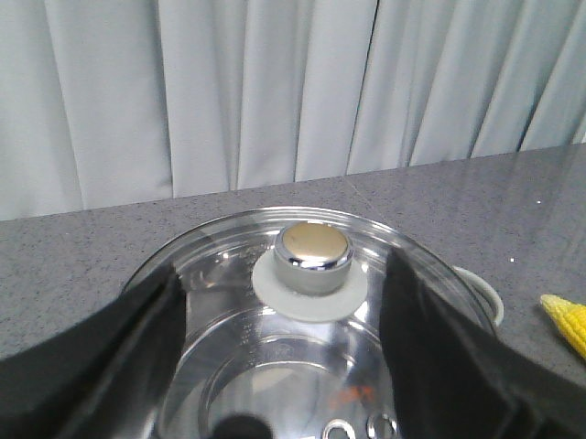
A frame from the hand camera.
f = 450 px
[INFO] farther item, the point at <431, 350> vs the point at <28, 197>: point at <28, 197>
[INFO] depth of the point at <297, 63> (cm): 61
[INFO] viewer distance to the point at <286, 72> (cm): 61
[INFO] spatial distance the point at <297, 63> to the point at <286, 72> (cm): 2
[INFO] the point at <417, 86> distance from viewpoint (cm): 71
